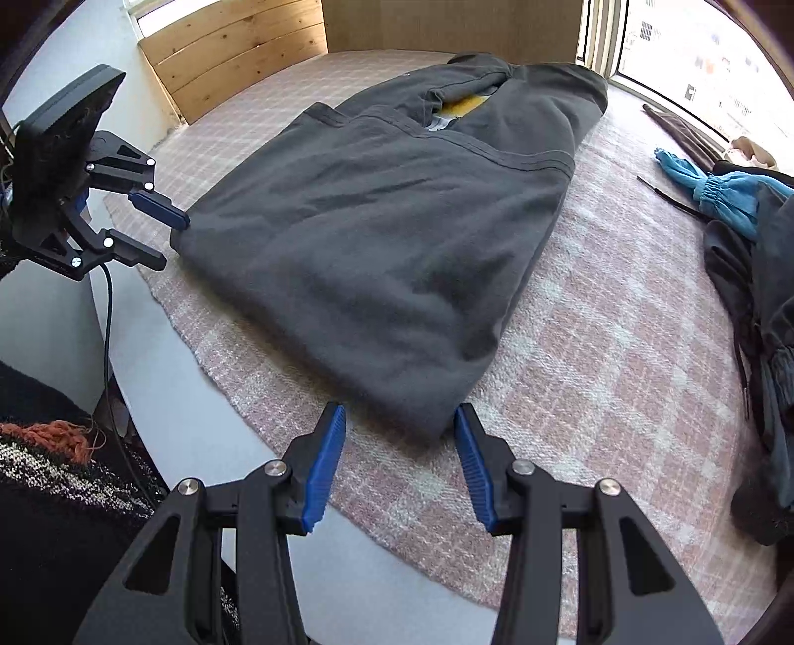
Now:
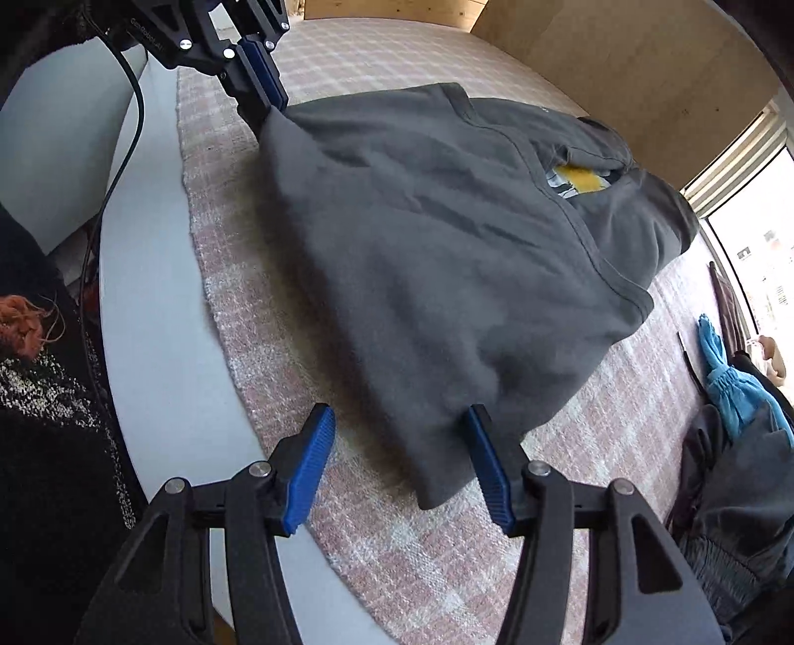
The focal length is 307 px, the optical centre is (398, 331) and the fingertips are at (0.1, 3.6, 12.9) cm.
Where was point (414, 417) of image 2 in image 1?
[368, 364]
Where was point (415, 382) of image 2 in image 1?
[358, 337]
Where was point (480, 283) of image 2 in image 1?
[384, 234]
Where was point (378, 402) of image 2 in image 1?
[336, 369]
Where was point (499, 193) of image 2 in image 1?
[376, 159]
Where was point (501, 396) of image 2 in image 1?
[454, 311]
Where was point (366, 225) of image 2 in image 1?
[274, 251]
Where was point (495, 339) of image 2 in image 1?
[418, 268]
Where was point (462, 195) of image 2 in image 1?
[344, 180]
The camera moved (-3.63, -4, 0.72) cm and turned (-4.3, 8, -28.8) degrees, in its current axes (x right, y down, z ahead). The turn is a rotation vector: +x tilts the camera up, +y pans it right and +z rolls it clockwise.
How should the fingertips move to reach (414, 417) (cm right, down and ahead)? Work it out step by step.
Same point in image 1: (368, 364)
Lens distortion: small
Corrected for the turn = (368, 364) rotated by (4.3, -8, 28.8) degrees = (319, 313)
Disparity in y = 313 − 417 = -104 px
Pixels from centre = 313 − 331 = -18 px
Depth = (focal length × move down − pixels from centre × move ahead) / disparity = (307 × (-4) − (-18) × 0.72) / (-104) = (-1228 − (-12.96)) / (-104) = -1215.04 / (-104) = 11.7 cm
Right of the camera = (x − centre x) × depth / focal length = (414 − 398) × 11.7 / 307 = 0.6 cm
Down from the camera = (y − centre y) × depth / focal length = (417 − 331) × 11.7 / 307 = 3.3 cm
From the fingertips = (right, down, depth) − fingertips = (0.6, 3.3, 11.7) − (0.1, 3.6, 12.9) = (0.5, -0.3, -1.2) cm
Is that point where the fingertips would close? yes
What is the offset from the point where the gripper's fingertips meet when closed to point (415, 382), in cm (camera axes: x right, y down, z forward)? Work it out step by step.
Same point in image 1: (358, 337)
Lens distortion: small
Corrected for the turn = (358, 337) rotated by (4.3, -8, 28.8) degrees = (323, 283)
Disparity in y = 283 − 382 = -99 px
Pixels from centre = 283 − 331 = -48 px
Depth = (focal length × move down − pixels from centre × move ahead) / disparity = (307 × (-4) − (-48) × 0.72) / (-99) = (-1228 − (-34.56)) / (-99) = -1193.44 / (-99) = 12.1 cm
Right of the camera = (x − centre x) × depth / focal length = (415 − 398) × 12.1 / 307 = 0.7 cm
Down from the camera = (y − centre y) × depth / focal length = (382 − 331) × 12.1 / 307 = 2.0 cm
From the fingertips = (right, down, depth) − fingertips = (0.7, 2.0, 12.1) − (0.1, 3.6, 12.9) = (0.6, -1.6, -0.8) cm
Is that point where the fingertips would close? maybe
